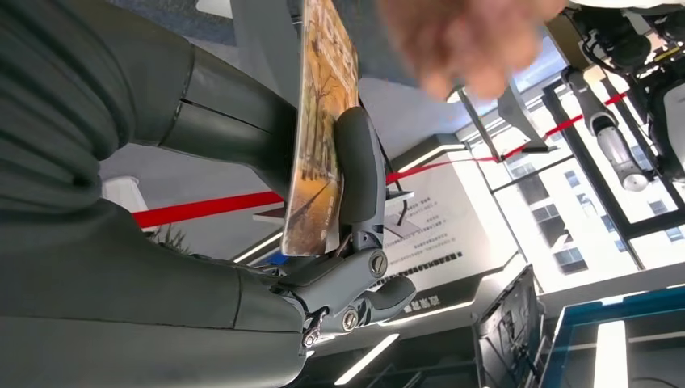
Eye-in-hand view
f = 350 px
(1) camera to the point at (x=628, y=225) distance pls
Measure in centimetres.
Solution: Estimated at 358.1cm.
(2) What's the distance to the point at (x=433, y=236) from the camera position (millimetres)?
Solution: Depth: 4208mm.
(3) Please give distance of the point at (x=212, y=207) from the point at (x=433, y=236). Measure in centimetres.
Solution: My estimate is 361.1cm.
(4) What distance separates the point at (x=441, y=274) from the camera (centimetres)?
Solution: Maybe 414.1cm.
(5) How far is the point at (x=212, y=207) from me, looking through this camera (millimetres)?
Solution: I'd estimate 933mm.
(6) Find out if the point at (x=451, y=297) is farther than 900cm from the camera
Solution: No
